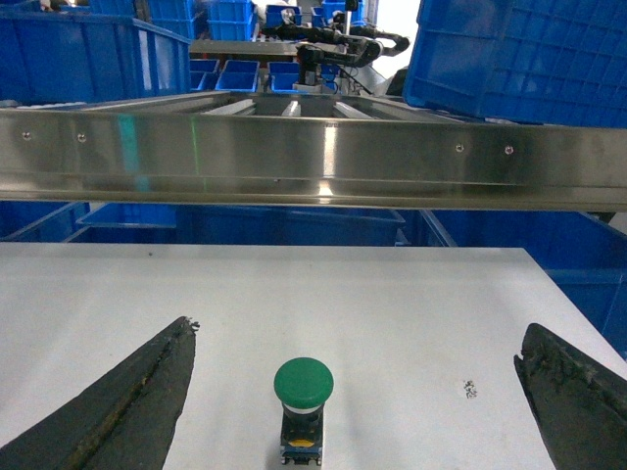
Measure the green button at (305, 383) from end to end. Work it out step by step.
Actual size ~ 3.5 cm
Edge pixels: (274, 383), (333, 383)
Size in the image = 333 - 274 = 59 px
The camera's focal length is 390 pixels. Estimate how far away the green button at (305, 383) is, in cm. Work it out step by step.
Depth = focal length * actual size / size in the image = 390 * 3.5 / 59 = 23.1 cm
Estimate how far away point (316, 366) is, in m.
0.24
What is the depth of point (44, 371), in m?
0.33
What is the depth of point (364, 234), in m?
0.81
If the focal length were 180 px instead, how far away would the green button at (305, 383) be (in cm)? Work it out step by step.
Depth = focal length * actual size / size in the image = 180 * 3.5 / 59 = 10.7 cm
